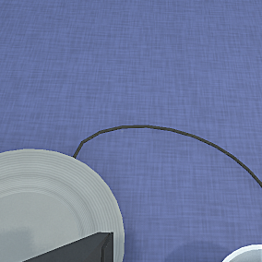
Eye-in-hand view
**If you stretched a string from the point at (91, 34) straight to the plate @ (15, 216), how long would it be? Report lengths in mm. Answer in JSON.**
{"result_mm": 247}

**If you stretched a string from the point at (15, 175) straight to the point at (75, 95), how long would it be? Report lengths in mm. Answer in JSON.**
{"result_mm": 114}

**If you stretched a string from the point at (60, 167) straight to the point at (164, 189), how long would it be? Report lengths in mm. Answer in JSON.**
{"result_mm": 101}

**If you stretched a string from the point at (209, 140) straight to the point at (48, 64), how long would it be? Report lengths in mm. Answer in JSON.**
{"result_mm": 212}

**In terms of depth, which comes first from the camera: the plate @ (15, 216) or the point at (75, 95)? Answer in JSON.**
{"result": "plate @ (15, 216)"}

